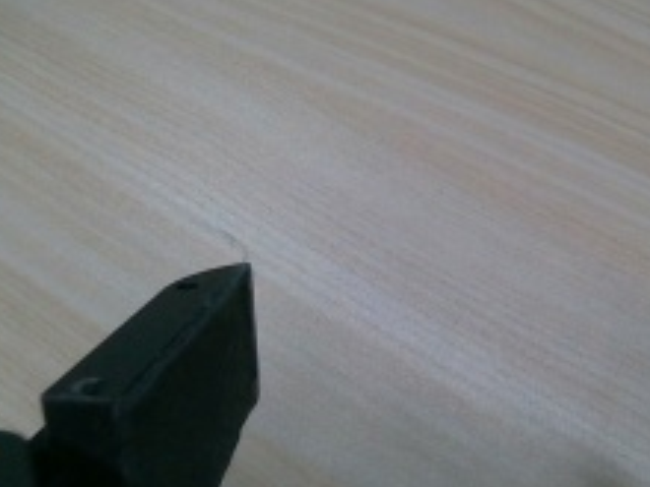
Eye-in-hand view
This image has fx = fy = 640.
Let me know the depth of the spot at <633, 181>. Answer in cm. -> ~15.1 cm.
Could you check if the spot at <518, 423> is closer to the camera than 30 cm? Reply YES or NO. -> YES.
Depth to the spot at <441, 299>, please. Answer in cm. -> ~13.8 cm.
